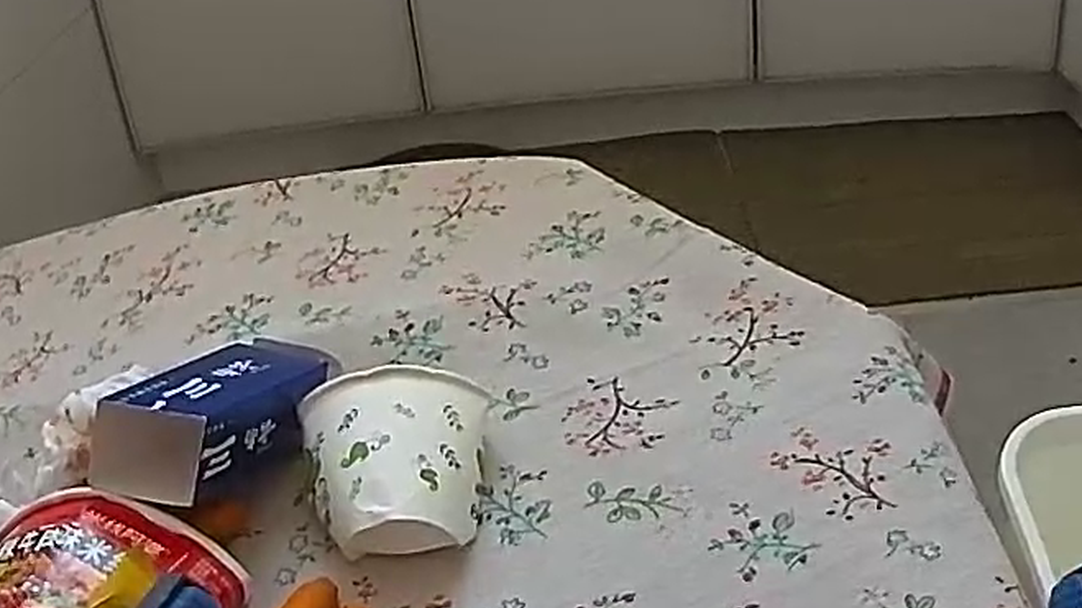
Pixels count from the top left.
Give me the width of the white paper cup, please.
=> 7.0 cm
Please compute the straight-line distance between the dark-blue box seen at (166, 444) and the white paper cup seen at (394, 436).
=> 9.5 cm
